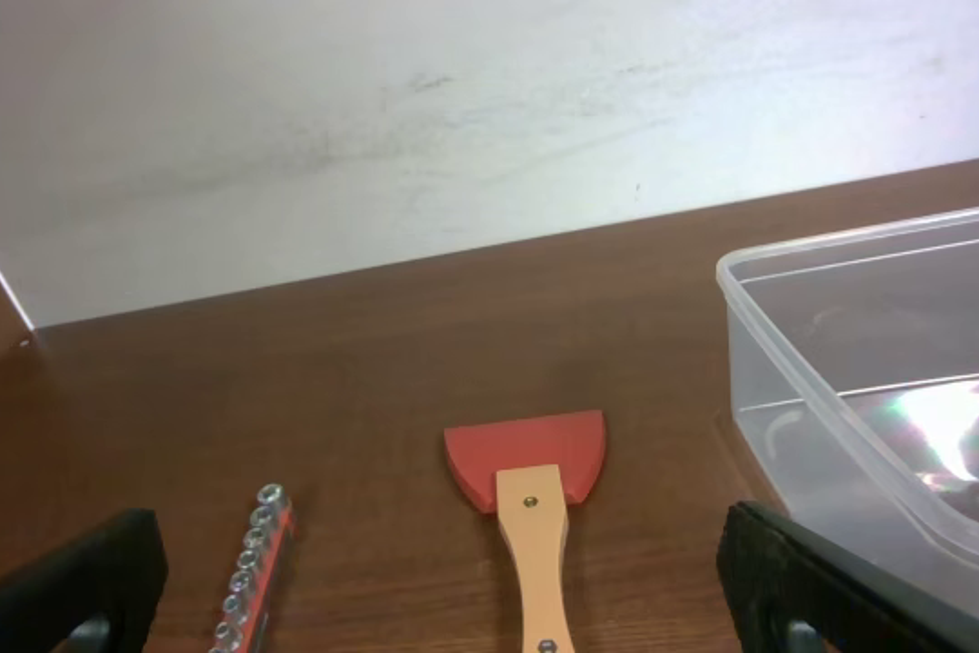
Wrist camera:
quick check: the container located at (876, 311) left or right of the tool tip right
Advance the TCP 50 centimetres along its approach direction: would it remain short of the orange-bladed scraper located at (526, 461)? no
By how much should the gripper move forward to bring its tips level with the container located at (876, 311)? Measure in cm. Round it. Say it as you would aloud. twenty-one centimetres
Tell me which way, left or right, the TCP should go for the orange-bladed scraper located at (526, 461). right
